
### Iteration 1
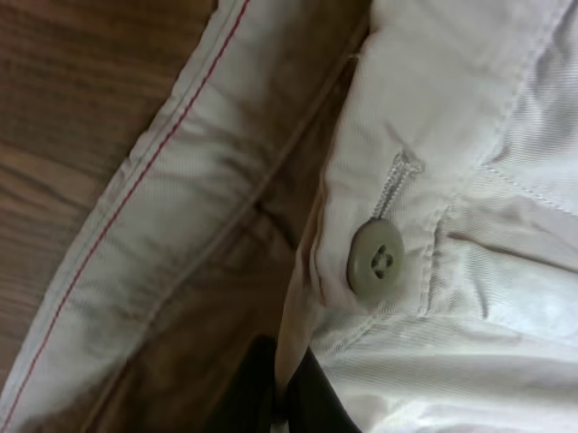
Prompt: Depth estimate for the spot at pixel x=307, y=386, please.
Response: 68 mm

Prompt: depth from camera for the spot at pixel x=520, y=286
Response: 158 mm

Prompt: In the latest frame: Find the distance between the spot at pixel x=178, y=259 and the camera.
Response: 144 mm


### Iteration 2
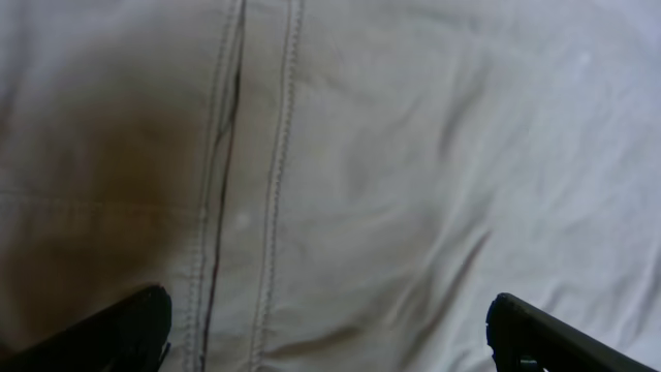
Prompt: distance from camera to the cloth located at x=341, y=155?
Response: 149 mm

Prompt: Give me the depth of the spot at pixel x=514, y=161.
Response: 177 mm


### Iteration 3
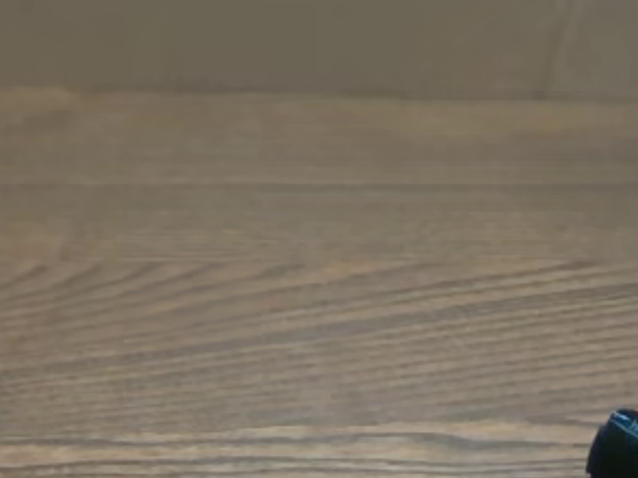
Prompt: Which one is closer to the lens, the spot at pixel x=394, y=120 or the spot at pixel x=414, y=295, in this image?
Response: the spot at pixel x=414, y=295

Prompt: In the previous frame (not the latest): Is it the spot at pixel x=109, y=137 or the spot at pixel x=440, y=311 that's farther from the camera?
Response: the spot at pixel x=440, y=311

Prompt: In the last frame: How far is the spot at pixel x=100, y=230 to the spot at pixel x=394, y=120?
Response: 281 mm

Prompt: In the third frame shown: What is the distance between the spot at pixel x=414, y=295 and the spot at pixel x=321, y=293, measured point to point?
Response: 53 mm

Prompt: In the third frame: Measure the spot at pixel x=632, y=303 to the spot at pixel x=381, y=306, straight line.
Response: 150 mm

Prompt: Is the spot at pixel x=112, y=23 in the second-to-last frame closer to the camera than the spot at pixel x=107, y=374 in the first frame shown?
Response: yep

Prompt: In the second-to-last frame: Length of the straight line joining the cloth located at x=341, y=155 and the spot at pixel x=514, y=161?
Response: 97 mm

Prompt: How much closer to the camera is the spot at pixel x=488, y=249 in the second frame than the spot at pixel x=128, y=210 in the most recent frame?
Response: 257 mm

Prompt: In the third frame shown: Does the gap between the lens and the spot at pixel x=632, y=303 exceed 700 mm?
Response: nope

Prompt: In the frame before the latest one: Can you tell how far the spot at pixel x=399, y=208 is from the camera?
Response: 160 mm

